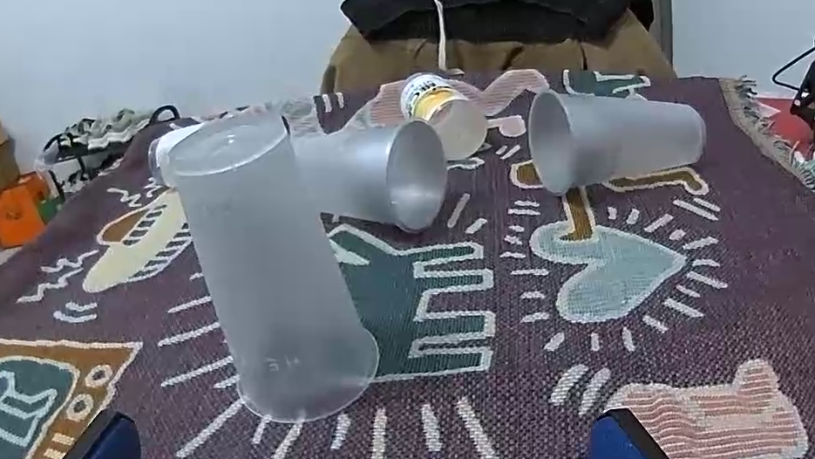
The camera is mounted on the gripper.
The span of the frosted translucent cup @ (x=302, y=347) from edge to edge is 2.6 inches.
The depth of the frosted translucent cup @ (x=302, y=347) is 10.8 inches.
